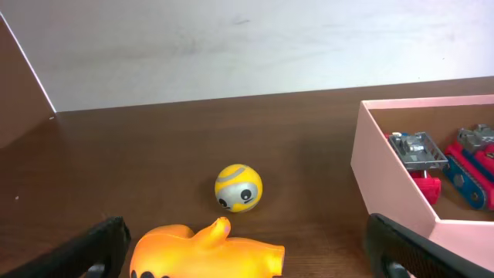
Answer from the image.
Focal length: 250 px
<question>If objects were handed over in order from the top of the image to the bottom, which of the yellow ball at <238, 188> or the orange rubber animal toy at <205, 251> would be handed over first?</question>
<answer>the yellow ball</answer>
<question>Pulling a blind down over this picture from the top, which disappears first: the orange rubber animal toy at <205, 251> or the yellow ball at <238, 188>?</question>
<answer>the yellow ball</answer>
